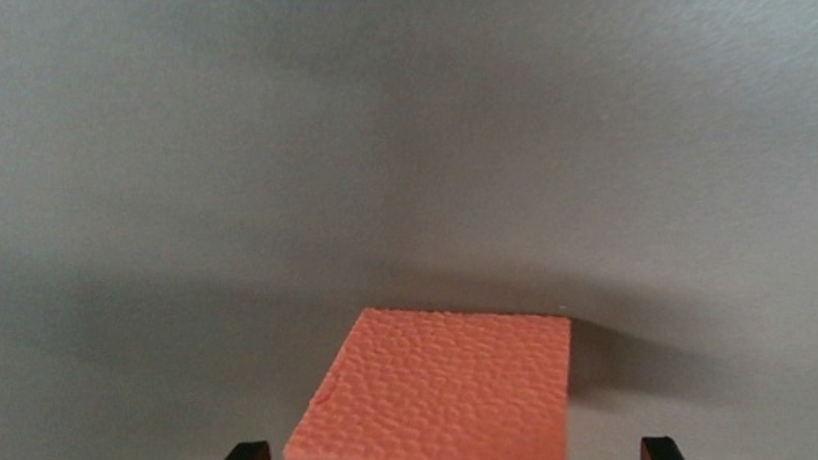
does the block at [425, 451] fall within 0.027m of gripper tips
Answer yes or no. no
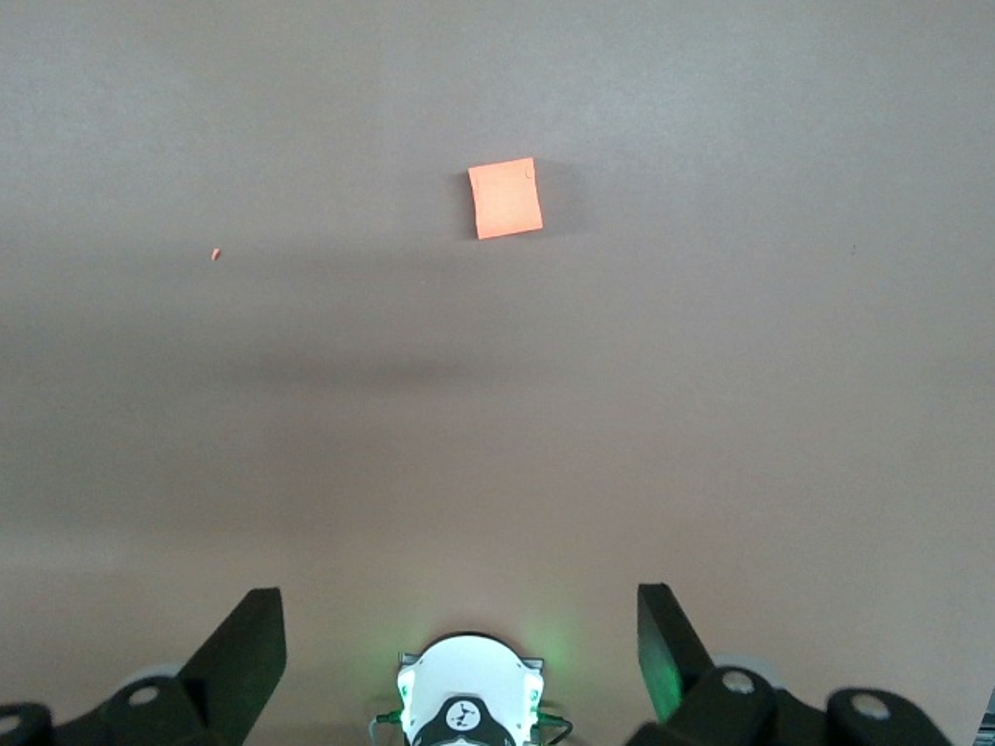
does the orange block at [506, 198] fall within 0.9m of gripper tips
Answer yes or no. yes
